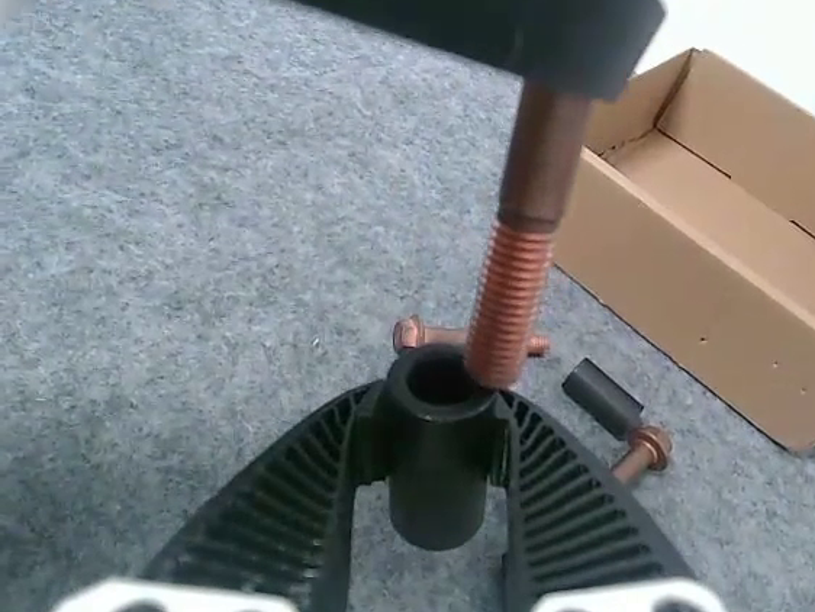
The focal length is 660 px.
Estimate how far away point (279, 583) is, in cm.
8.0
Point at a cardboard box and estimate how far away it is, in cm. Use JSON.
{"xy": [756, 242], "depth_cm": 42.0}
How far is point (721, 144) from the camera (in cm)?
44.9
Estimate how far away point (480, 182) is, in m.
0.377
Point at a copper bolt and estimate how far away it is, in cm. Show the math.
Location: (648, 441)
Opposite edges: (629, 450), (665, 467)
Size in pixels = √((665 − 629)² + (467 − 450)²) = 40 px
Physical size ≈ 1.7 cm
Distance from the camera = focal length × physical size ÷ size in pixels = 660 × 1.7 ÷ 40 = 28.1 cm
